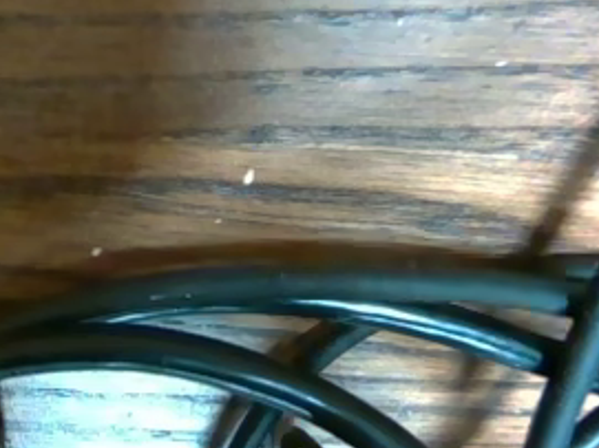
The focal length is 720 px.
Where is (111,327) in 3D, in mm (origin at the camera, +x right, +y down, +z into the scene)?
(-22, 12, 83)

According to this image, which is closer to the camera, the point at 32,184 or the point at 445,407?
the point at 32,184

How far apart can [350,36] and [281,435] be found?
48 millimetres

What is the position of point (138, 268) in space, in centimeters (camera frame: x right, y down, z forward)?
(-1.9, 0.5, 8.3)

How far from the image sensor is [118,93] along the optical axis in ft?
0.24

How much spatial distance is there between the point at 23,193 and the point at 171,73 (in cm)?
2.1

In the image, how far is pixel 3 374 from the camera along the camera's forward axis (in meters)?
0.08

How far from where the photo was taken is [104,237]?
8.0cm

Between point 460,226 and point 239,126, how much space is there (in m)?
0.03

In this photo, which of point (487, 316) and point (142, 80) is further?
point (487, 316)

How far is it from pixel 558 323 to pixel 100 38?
2.63 inches

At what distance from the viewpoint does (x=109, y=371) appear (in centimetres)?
8.8

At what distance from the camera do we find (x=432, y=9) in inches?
3.03

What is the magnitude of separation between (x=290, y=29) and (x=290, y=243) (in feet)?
0.08

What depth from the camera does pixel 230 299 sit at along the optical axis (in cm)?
8.5

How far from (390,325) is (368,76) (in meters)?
0.03

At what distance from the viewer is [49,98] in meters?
0.07

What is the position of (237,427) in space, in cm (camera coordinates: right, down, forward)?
(-0.8, 2.7, 9.6)

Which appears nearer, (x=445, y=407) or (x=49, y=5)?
(x=49, y=5)

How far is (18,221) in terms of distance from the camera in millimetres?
77

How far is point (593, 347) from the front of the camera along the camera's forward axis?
94mm
